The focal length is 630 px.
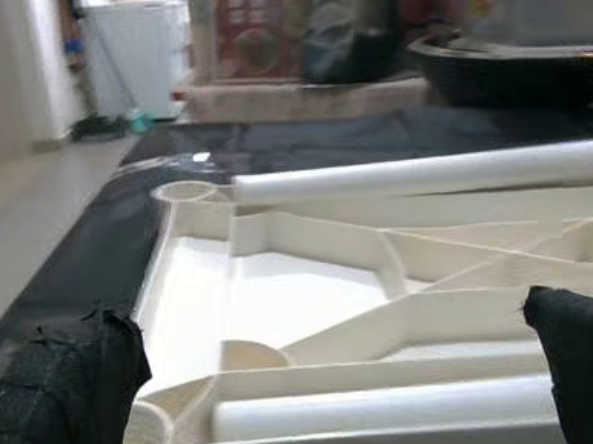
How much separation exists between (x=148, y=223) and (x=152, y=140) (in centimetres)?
31.2

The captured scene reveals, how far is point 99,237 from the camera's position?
0.517m

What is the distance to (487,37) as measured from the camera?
0.962 meters

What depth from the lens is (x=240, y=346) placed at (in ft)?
0.965

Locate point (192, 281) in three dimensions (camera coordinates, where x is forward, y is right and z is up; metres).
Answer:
(0.407, -0.067, -0.040)

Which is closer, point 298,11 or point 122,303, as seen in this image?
point 122,303

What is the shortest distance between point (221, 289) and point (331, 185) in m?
0.128

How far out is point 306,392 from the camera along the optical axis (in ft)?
0.890

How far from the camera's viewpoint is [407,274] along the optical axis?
0.416 meters

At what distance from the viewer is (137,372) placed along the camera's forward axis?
103mm

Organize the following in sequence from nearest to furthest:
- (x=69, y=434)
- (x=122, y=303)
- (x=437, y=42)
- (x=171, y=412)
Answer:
(x=69, y=434) → (x=171, y=412) → (x=122, y=303) → (x=437, y=42)

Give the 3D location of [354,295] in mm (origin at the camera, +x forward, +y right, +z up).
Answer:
(396, 37, -48)

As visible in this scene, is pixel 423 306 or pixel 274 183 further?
pixel 274 183

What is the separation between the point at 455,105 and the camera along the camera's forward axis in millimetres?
1000

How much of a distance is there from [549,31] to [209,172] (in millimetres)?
525

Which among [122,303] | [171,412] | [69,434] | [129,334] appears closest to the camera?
[69,434]

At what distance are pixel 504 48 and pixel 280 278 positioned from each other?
0.638 meters

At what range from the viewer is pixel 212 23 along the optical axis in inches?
47.29

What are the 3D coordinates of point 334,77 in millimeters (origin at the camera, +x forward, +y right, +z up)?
(1207, 72, 272)

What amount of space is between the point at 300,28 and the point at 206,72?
202 mm

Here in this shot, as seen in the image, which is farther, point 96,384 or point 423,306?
point 423,306

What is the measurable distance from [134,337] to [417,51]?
38.56 inches

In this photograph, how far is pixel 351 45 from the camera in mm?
1197
